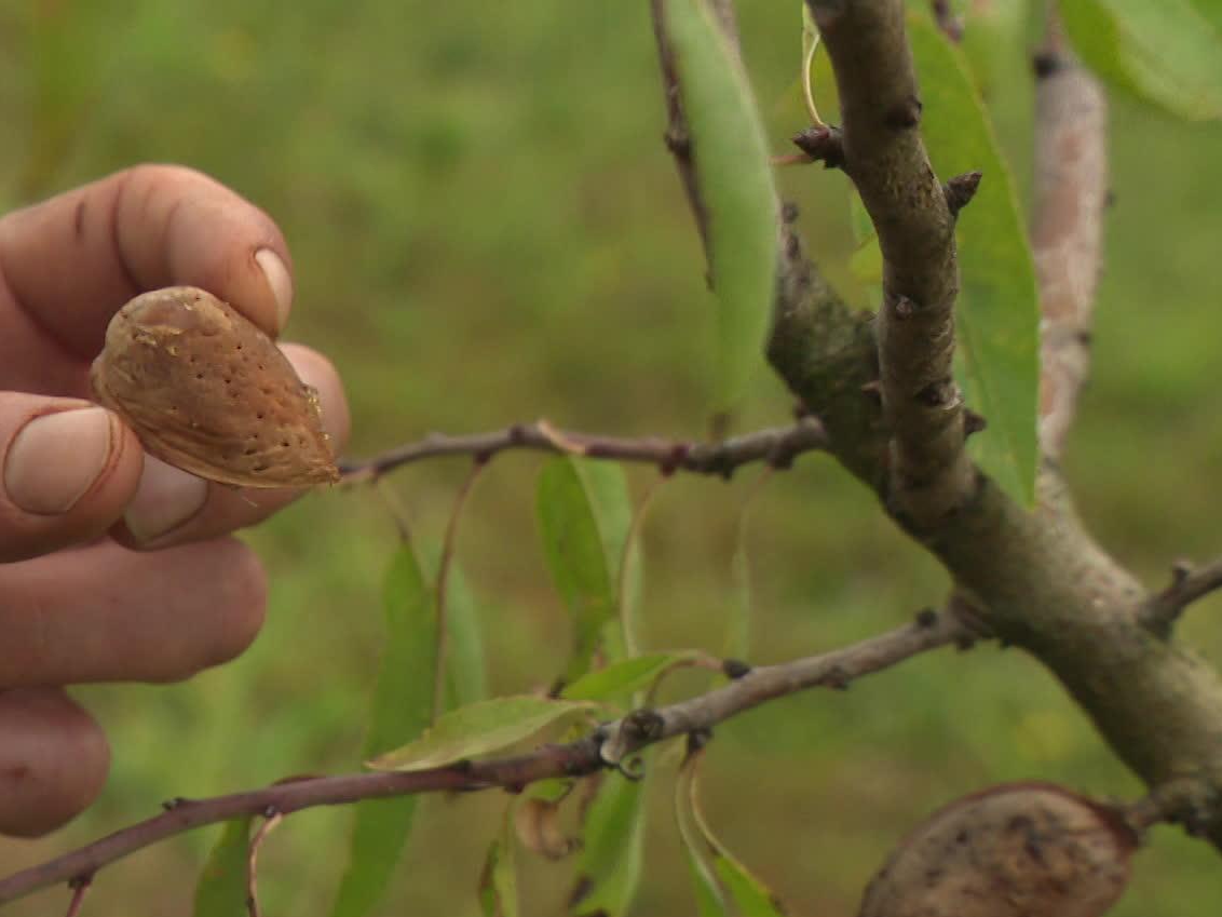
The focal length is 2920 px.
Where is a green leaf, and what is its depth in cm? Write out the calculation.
Location: (985, 266)
Edges: (918, 9), (1026, 503)
Size in pixels = √((1026 - 918)² + (503 - 9)²) = 506 px
Actual size ≈ 5.8 cm
Distance from the camera = focal length · actual size / size in pixels = 2920 · 5.8 / 506 = 33.5 cm
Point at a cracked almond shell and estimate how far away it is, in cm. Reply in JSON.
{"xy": [991, 885], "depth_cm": 37.6}
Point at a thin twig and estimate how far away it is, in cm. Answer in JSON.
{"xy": [290, 797], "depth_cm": 36.2}
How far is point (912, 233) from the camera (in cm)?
31.2
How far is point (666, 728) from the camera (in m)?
0.36
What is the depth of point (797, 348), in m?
0.36
